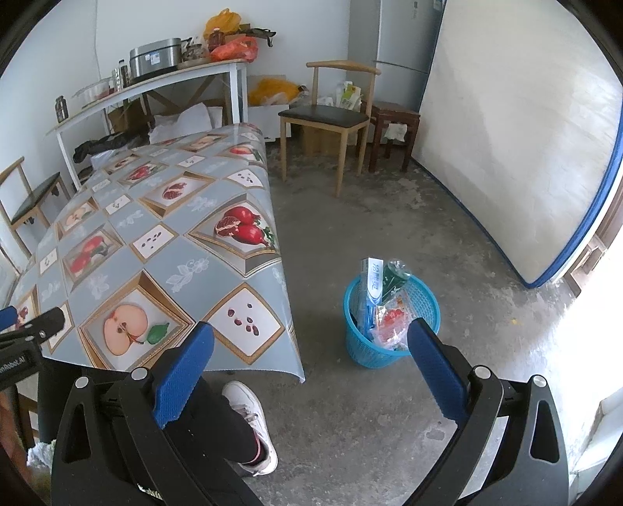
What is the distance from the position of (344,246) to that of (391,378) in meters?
0.560

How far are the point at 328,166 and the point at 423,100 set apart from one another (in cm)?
98.0

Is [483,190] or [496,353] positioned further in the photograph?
[483,190]

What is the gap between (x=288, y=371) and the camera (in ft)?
0.677

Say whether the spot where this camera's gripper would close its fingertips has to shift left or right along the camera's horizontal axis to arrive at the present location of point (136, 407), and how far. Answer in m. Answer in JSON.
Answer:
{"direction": "left", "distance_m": 0.054}

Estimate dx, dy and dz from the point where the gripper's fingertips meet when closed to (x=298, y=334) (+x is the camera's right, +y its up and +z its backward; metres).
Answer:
(-0.031, -0.201, -0.587)

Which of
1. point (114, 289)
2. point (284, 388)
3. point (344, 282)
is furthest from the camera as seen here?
point (344, 282)

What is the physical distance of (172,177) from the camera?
1.459ft

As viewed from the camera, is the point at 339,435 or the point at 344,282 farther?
the point at 344,282

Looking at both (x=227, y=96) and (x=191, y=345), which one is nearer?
(x=191, y=345)

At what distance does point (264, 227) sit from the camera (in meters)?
0.343

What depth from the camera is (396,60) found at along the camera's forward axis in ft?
4.162

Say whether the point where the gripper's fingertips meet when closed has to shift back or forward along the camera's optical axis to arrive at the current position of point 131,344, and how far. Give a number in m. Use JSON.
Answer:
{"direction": "forward", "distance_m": 0.063}

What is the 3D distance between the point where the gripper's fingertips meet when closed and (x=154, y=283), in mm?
225

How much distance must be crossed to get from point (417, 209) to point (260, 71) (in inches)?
73.93

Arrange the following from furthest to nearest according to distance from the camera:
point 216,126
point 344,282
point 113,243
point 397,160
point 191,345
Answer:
1. point 397,160
2. point 216,126
3. point 344,282
4. point 113,243
5. point 191,345

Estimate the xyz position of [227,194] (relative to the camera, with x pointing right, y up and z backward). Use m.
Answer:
(-0.134, 0.103, -0.371)

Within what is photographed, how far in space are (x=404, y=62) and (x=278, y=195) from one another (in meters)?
1.470

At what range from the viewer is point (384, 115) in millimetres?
1178

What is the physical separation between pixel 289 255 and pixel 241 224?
2.065 feet

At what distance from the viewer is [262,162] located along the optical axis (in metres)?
0.536

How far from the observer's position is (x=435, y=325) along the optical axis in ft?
1.664

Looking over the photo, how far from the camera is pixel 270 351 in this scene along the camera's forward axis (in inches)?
8.17

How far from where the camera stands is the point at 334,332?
724 mm

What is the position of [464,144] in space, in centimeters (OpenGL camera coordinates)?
(96.9, 69.9, -113.9)

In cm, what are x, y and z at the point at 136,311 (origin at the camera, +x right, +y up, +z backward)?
(-19.9, -6.3, -22.1)

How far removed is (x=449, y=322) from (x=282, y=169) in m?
1.171
